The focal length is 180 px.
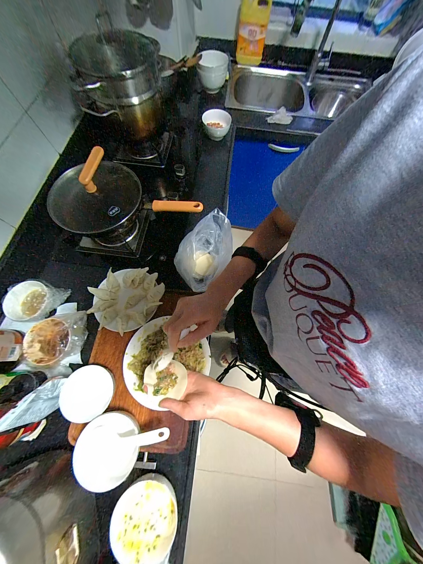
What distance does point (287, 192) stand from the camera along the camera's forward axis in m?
0.299

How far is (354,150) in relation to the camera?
0.600ft

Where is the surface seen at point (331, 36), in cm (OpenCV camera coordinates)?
(58.7, -120.5, 88.0)

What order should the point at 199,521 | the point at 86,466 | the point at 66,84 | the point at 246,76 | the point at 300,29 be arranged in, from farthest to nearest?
the point at 199,521 > the point at 246,76 > the point at 300,29 > the point at 66,84 > the point at 86,466

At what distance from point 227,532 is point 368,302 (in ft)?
7.156

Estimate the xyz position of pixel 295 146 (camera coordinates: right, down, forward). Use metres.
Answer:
(0.446, -0.723, 0.957)

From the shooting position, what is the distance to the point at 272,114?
0.857m

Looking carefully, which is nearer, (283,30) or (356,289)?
(356,289)

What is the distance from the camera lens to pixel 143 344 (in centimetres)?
45.4

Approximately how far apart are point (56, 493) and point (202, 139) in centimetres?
120.3

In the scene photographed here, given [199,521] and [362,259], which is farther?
[199,521]

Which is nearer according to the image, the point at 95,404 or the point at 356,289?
the point at 356,289

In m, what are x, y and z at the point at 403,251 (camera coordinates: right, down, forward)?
(0.164, -0.026, 0.153)

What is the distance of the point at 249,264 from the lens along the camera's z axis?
14.32 inches

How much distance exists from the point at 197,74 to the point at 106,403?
1337 mm

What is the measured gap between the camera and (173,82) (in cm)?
82.0

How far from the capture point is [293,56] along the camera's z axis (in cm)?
98.1

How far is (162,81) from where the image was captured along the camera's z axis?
725mm

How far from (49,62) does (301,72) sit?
114.8cm

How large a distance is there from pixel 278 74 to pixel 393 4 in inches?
21.55

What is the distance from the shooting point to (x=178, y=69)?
827 mm

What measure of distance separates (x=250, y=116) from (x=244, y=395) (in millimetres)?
1161

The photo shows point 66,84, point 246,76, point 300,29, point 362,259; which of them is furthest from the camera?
point 246,76
